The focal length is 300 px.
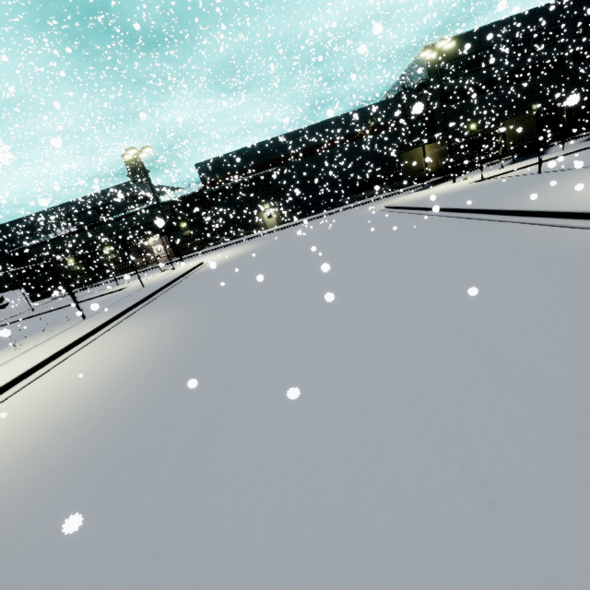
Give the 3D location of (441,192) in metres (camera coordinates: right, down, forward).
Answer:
(10.17, -7.15, 20.53)

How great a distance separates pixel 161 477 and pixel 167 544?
2.84ft

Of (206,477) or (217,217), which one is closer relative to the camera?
(206,477)

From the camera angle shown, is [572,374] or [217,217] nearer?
[572,374]

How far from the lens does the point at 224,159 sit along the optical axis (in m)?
36.3

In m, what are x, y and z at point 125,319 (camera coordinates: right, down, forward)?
(-7.22, 1.04, 12.59)

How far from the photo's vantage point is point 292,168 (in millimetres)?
39906

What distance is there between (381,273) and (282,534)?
6732 mm

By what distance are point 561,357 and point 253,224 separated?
136 feet

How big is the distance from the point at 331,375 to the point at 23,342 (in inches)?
608

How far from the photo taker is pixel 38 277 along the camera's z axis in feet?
146

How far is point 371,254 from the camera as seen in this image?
10.5m

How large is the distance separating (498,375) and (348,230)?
1580 centimetres

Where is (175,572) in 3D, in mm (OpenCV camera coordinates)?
(-960, 2228, 2373)

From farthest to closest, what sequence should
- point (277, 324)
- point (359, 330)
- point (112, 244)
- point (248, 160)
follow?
point (112, 244), point (248, 160), point (277, 324), point (359, 330)

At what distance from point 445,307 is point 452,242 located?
4613 mm

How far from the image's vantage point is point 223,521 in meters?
2.64

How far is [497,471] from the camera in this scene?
2352 mm

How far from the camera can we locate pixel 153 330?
9570 millimetres

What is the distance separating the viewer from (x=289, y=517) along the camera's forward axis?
2.51m

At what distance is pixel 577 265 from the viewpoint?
5.21 meters

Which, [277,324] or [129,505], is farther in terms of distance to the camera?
[277,324]

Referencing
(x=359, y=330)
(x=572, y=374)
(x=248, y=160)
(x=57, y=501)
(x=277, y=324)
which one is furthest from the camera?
(x=248, y=160)
